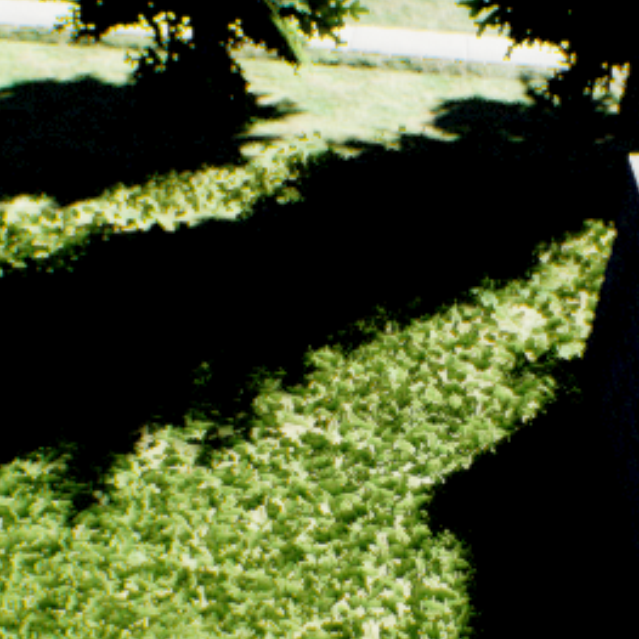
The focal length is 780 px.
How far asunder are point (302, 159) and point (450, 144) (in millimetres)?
1882

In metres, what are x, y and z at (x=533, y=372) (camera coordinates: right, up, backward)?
(1.54, -0.40, -5.43)

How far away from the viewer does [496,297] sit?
6515 mm

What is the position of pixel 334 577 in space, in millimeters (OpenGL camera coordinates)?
(78, -1321, -3824)

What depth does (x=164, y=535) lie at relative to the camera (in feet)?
13.6

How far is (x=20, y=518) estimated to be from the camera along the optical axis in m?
4.39

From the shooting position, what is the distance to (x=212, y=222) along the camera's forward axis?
8371 mm

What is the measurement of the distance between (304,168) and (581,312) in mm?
4286

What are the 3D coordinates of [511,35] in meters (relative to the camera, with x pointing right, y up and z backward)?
(2.27, 3.16, -9.45)

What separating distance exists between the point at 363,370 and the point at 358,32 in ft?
29.8

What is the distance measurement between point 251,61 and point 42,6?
3724 mm

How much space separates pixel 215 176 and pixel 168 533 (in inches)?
230

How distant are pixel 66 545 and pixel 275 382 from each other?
6.11 feet

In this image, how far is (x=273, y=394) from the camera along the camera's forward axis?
524cm

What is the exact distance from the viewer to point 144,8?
10.3 metres

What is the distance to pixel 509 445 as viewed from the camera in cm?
468

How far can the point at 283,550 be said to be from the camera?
4.03m

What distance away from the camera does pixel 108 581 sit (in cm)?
384
